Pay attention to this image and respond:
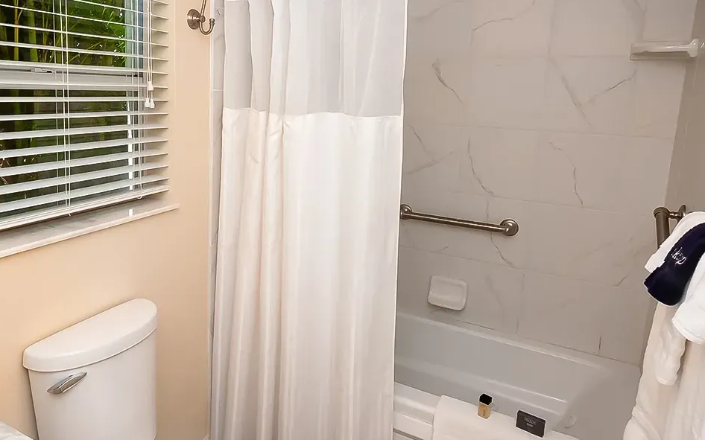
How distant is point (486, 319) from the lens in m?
2.87

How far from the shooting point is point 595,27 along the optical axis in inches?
99.8

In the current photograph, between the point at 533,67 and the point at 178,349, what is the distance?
1747mm

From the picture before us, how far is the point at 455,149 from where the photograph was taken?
2808 mm

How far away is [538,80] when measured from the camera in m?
2.64

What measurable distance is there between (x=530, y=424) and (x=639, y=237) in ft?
3.14

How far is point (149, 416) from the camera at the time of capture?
5.59 feet

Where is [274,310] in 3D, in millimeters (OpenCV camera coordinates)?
(-273, 311, 2123)

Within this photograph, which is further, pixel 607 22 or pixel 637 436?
pixel 607 22

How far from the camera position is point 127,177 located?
75.1 inches

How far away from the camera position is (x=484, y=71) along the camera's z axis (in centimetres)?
271

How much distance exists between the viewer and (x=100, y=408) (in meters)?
1.52

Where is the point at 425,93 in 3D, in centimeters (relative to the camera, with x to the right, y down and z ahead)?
(29, -54, 282)

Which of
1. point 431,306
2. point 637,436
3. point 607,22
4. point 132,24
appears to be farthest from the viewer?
point 431,306

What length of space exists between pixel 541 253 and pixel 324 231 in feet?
3.68

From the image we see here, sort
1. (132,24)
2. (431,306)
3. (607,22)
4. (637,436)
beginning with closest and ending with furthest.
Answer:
(637,436) → (132,24) → (607,22) → (431,306)

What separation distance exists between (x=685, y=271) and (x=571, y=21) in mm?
1536

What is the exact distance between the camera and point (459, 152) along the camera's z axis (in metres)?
2.80

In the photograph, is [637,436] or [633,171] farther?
[633,171]

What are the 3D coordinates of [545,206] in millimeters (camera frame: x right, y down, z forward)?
(756, -47, 2694)

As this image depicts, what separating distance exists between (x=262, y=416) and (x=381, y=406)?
44 centimetres

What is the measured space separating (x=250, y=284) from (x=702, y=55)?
5.31ft

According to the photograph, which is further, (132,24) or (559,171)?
(559,171)
